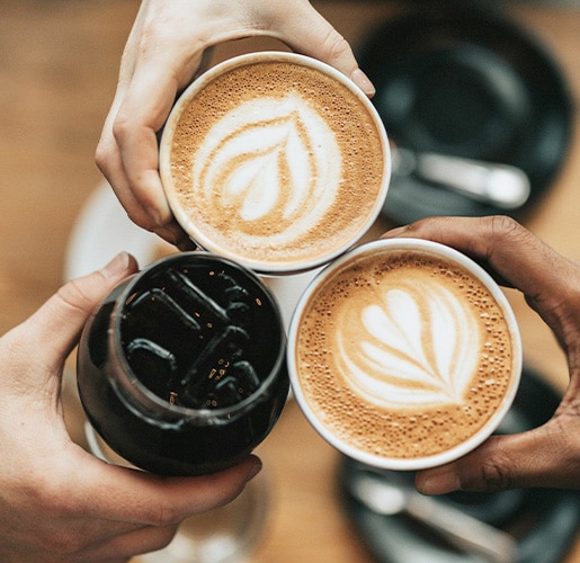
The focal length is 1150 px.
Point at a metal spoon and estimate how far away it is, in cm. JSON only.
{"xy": [465, 176], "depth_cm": 67.1}
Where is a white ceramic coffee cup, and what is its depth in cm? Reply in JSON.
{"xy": [386, 336], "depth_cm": 51.4}
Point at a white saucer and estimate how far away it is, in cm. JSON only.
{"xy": [145, 246], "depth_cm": 64.4}
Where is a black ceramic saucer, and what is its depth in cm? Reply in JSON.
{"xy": [467, 101], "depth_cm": 68.3}
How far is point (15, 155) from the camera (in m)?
0.68
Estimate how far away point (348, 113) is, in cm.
53.5
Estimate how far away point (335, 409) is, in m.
0.51
